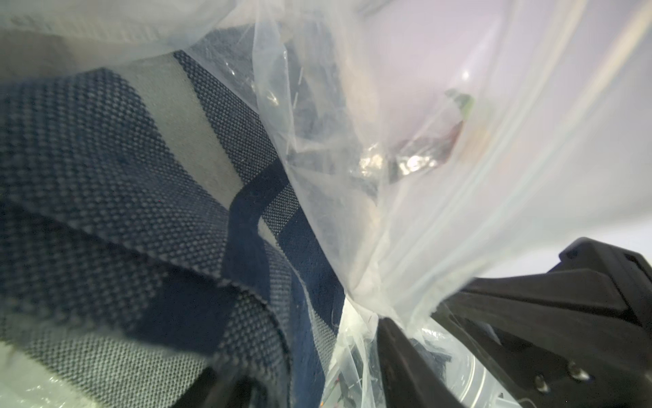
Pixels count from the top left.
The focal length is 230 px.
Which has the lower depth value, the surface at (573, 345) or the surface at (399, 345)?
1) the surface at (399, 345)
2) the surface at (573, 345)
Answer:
1) the surface at (399, 345)
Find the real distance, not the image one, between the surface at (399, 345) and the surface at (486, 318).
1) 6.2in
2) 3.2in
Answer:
2) 3.2in
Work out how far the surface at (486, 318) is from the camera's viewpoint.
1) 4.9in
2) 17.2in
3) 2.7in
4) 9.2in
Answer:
1) 4.9in
